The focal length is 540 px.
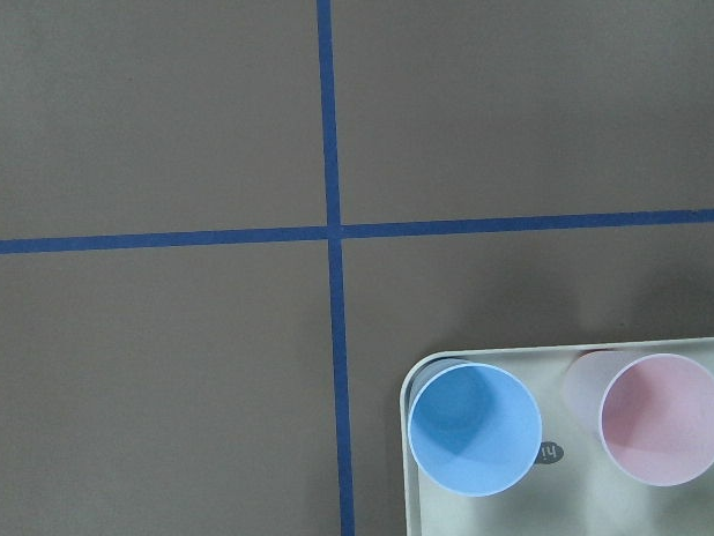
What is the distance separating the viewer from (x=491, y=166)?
1.290 feet

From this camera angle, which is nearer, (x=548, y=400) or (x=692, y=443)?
(x=692, y=443)

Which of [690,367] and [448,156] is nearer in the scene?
[690,367]

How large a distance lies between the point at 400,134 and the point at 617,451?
0.26 m

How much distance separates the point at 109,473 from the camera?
385 millimetres

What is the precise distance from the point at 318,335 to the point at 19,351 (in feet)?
0.71

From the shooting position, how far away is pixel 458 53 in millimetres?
394

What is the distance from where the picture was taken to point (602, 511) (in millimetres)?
388

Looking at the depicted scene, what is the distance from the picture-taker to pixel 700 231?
39.4 cm

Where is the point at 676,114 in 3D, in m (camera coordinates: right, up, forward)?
(0.235, 0.113, 0.396)

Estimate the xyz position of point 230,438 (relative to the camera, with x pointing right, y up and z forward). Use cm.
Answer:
(-9.1, -12.3, 38.6)

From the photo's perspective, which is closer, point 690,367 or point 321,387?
point 690,367

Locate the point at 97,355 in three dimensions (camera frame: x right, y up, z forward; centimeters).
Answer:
(-18.7, -6.3, 38.6)

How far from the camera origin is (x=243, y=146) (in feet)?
1.28

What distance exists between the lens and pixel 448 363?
35.2 cm

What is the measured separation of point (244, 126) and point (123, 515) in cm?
29.4

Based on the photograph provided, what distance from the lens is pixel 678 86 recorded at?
0.40 metres

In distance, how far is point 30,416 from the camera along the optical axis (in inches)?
15.15

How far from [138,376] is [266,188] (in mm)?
164

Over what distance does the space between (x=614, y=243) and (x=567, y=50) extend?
14.6cm

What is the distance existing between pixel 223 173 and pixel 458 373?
8.77 inches
